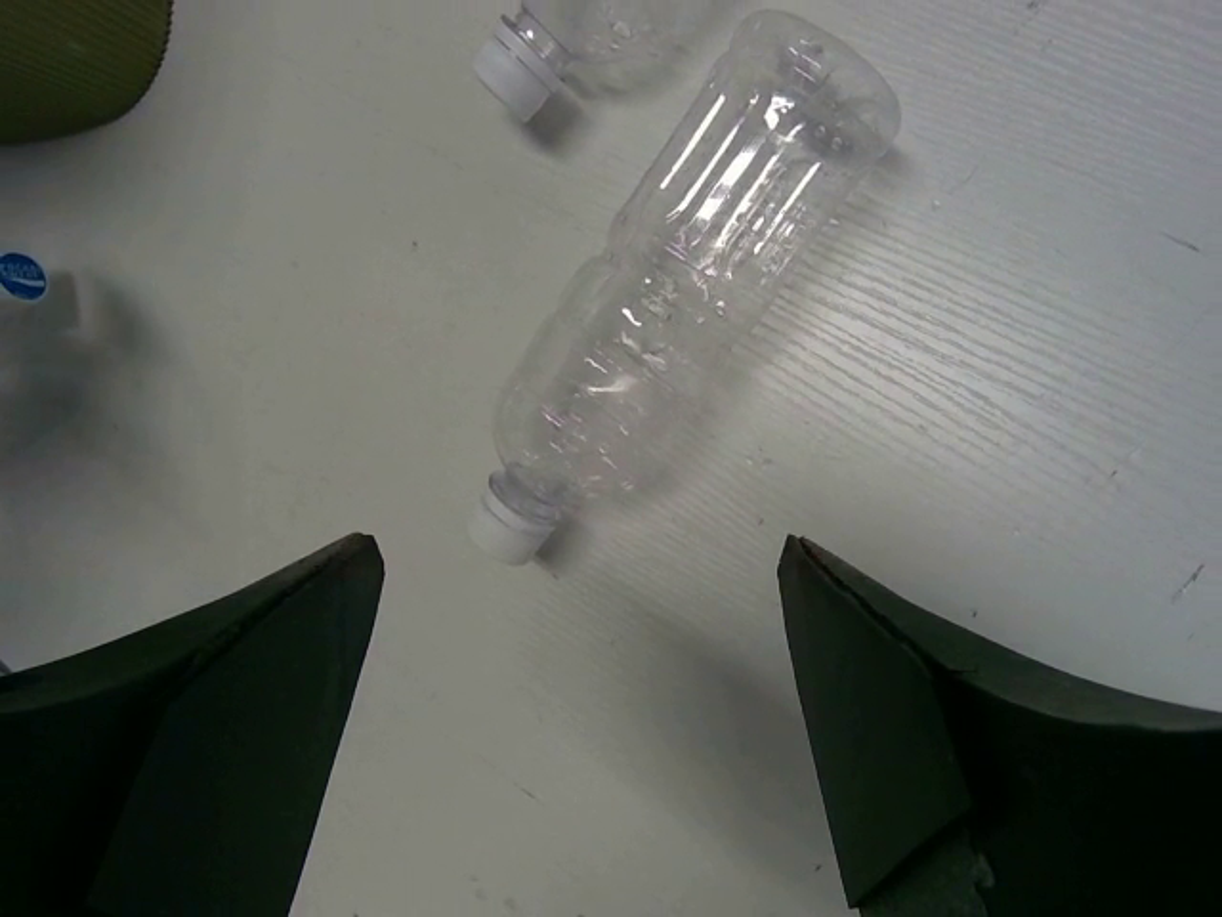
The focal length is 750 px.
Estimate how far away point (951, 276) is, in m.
0.264
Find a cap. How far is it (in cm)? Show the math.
Location: (510, 67)
Opposite edges: (493, 92), (534, 50)
Span in pixels = √((534 - 493)² + (92 - 50)²) = 59 px
Real span ≈ 2.2 cm
Depth = focal length × real span / span in pixels = 750 × 2.2 / 59 = 28.0 cm
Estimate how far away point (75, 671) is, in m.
0.080
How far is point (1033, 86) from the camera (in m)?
0.254
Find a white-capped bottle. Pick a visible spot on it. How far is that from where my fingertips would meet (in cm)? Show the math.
Where the fingertips would meet: at (579, 553), depth ≈ 14.9 cm
White-capped bottle: at (791, 119), depth ≈ 25.9 cm
Ahead = object depth - fingertip depth = 25.9 - 14.9 = 11.0 cm
Right of the fingertips ≈ 6.9 cm
Down from the fingertips ≈ -13.9 cm
Distance = √(ahead² + right² + down²) = √(11.0² + 6.9² + (-13.9)²) = 19.0 cm
